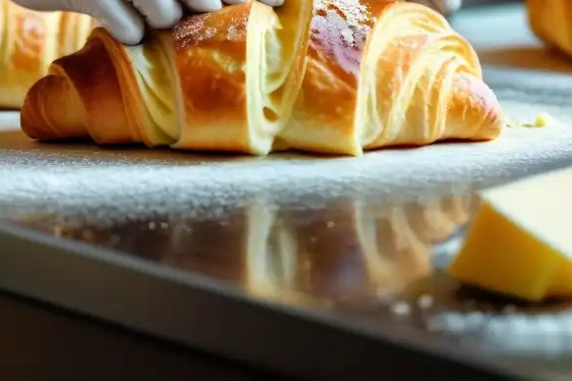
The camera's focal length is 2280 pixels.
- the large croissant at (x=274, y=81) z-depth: 838 millimetres
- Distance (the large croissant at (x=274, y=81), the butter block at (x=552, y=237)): 195 millimetres
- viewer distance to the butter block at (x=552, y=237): 664 millimetres
